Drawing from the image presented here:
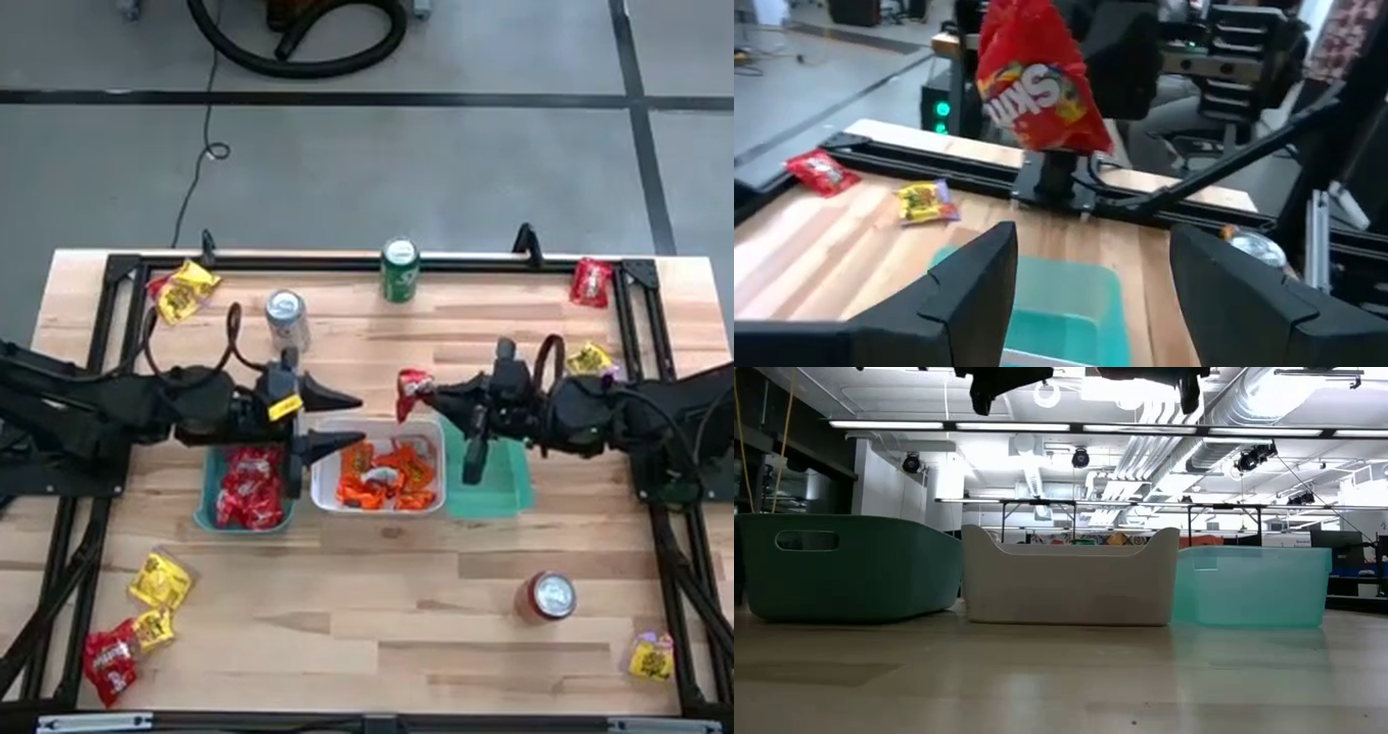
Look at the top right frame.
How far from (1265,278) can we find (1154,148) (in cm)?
200.4

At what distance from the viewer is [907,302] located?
64mm

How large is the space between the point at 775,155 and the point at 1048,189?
2315 millimetres

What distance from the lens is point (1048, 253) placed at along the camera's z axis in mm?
538

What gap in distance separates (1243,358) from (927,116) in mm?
2291

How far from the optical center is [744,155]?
2242mm

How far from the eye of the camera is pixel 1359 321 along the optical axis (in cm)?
6.1

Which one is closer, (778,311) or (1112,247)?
(778,311)

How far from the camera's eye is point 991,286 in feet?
0.26

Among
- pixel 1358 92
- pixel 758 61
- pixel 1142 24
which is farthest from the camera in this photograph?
pixel 758 61

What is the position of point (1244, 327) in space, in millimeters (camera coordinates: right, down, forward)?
(33, 26, 73)

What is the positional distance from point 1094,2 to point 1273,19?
0.295ft

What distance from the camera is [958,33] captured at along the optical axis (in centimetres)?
24.8

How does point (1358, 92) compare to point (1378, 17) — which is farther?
point (1358, 92)

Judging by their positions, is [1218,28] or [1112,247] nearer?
[1218,28]

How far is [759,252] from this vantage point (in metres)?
0.46

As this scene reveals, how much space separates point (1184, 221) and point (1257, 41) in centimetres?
45.8

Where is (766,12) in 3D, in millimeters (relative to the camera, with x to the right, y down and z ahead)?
(-3169, -1833, 4305)

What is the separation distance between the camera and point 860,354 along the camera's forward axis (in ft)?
0.12

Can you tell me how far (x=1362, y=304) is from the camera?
64.4 centimetres

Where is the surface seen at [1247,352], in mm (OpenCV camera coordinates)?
(33, 30, 73)

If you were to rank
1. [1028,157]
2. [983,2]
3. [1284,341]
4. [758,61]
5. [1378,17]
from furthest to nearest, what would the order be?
[758,61], [1028,157], [1378,17], [983,2], [1284,341]

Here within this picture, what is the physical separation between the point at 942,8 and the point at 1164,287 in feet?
20.69
